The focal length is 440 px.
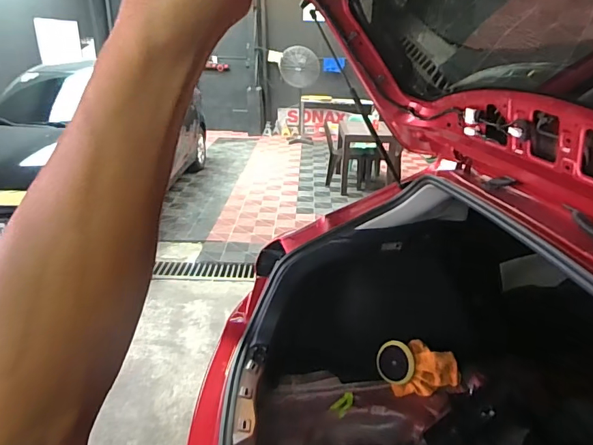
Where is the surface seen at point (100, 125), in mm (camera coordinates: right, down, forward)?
(-85, -42, 193)

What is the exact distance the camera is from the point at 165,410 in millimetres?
2278

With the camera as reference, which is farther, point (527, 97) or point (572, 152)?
point (527, 97)

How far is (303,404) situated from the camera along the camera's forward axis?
5.183 ft

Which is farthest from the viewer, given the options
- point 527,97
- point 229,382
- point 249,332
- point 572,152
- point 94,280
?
point 249,332

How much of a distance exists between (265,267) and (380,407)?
0.639 m

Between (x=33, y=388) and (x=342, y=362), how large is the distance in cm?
156.9

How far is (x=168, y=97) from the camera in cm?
20.2

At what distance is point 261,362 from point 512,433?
2.626ft

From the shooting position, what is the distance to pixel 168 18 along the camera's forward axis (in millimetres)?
179

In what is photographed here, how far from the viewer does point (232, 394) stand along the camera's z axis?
1365mm

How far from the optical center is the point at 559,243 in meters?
0.835

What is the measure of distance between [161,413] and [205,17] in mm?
2431

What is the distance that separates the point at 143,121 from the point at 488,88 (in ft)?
3.215

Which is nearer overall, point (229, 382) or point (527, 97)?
point (527, 97)

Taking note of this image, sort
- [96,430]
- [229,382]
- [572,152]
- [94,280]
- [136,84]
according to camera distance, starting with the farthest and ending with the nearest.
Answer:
[96,430]
[229,382]
[572,152]
[94,280]
[136,84]

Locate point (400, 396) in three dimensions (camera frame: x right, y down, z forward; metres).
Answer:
(0.374, 0.623, 1.584)

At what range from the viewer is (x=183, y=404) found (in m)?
2.331

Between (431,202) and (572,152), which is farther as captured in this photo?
(431,202)

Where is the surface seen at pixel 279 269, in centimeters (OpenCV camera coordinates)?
(-6.0, 16.8, 156.5)

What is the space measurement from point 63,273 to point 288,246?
1.423m

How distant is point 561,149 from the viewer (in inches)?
30.82

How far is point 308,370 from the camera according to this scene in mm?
1671
